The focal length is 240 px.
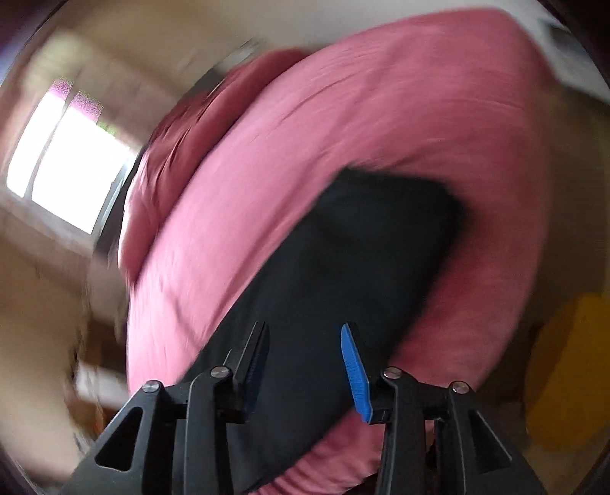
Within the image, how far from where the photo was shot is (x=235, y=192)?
1.584 feet

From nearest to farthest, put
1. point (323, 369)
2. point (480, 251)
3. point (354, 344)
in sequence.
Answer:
1. point (354, 344)
2. point (480, 251)
3. point (323, 369)

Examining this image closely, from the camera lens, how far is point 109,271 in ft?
4.854

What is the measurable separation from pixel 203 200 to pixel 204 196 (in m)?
0.012

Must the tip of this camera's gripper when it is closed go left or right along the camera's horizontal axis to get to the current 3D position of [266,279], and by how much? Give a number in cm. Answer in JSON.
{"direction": "left", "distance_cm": 4.4}

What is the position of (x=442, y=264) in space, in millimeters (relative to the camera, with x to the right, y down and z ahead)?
(112, 0, 161)

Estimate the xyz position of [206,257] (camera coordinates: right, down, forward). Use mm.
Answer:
(-192, -14, 445)

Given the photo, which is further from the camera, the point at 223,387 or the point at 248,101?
the point at 248,101

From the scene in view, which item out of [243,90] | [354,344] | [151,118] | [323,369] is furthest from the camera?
[151,118]

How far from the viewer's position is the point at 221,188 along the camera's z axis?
22.36 inches

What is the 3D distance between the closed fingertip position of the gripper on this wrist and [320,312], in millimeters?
87

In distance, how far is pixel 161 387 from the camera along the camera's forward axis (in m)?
0.062

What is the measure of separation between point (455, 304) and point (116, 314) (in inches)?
92.69

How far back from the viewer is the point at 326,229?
25.1 centimetres

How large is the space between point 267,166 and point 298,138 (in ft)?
0.267

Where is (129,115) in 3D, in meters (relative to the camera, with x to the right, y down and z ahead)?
(-1.319, -1.144, 1.142)

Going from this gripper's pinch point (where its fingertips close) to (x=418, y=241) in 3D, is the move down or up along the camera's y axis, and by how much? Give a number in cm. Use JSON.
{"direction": "up", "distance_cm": 5.5}

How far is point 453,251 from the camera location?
15.9cm

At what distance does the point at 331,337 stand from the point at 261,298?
0.111m

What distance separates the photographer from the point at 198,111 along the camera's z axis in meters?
1.260

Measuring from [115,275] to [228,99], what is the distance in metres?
1.648

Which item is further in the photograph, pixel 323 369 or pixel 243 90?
pixel 243 90

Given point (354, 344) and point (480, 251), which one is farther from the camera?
point (480, 251)

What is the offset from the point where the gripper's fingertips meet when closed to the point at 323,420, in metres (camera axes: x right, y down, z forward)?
(0.018, 0.095, 0.034)

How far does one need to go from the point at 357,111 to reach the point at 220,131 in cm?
88.2

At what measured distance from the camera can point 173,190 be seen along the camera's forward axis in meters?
0.968

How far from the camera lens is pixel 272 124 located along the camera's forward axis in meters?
0.540
